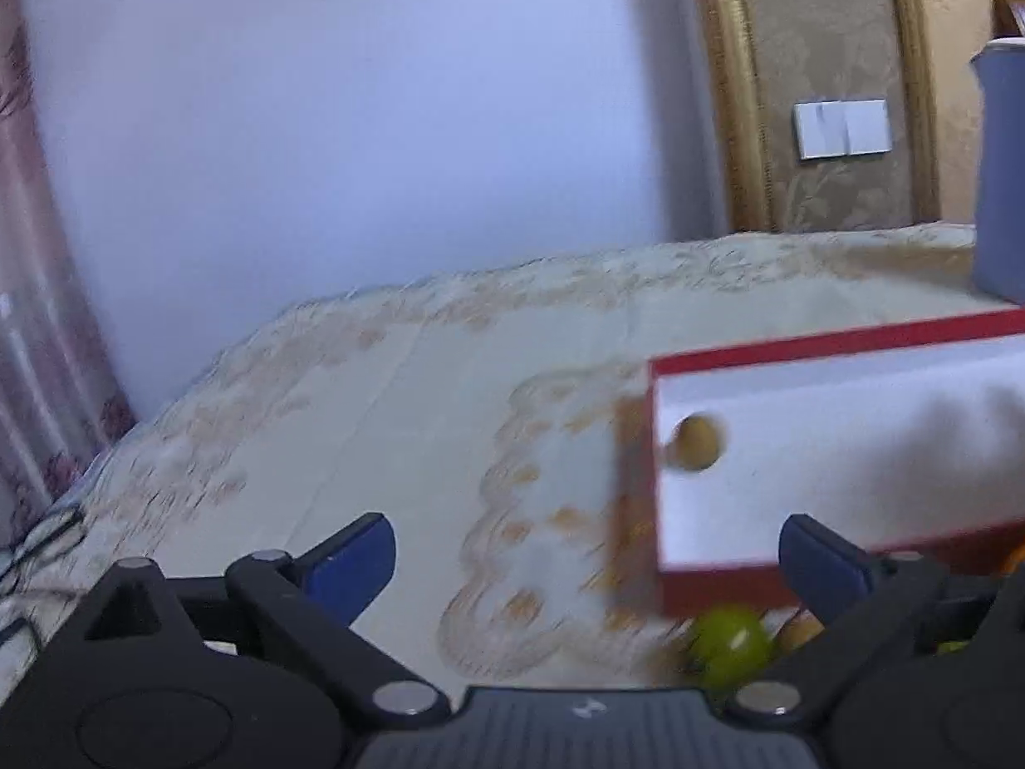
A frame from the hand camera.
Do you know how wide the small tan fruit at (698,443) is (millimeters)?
29 millimetres

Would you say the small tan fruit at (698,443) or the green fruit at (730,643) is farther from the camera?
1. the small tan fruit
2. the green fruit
1

